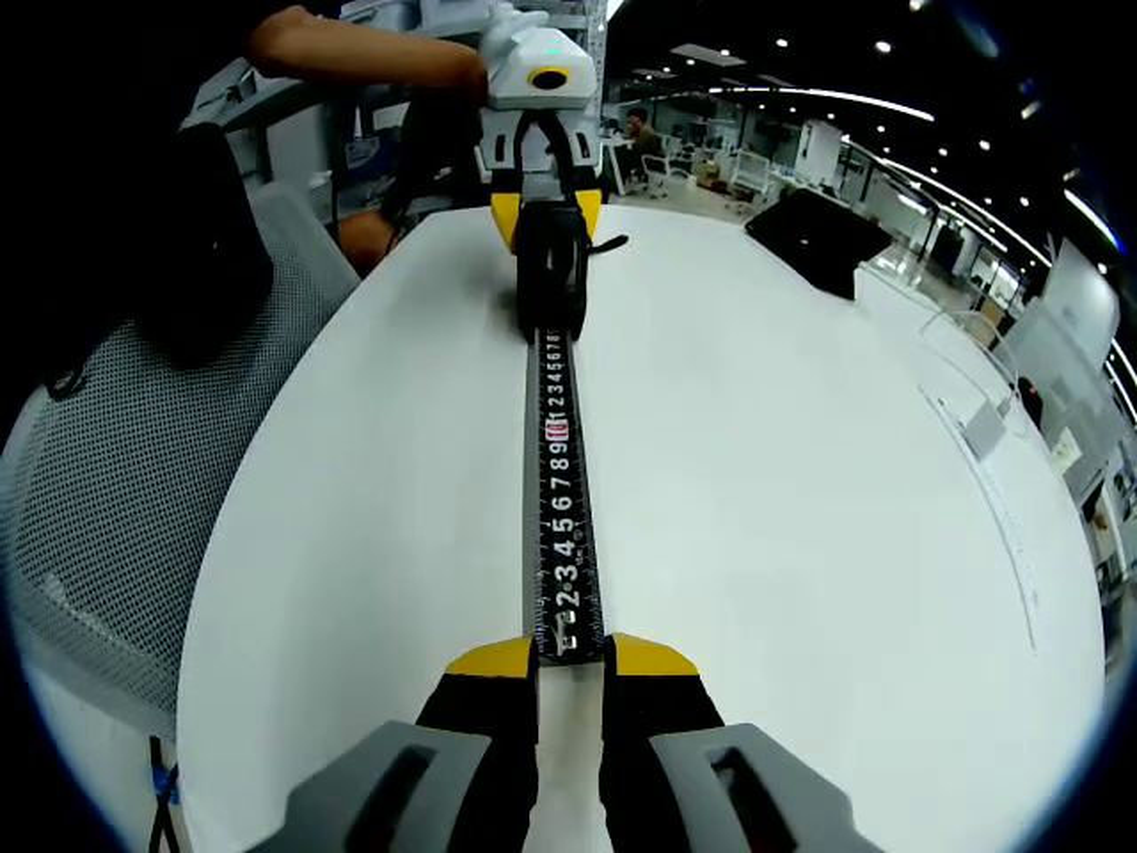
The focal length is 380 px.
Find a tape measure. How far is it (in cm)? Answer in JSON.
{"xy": [565, 581], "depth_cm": 13.0}
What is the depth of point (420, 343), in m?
0.241
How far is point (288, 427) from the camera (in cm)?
18.7
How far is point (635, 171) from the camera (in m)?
3.271
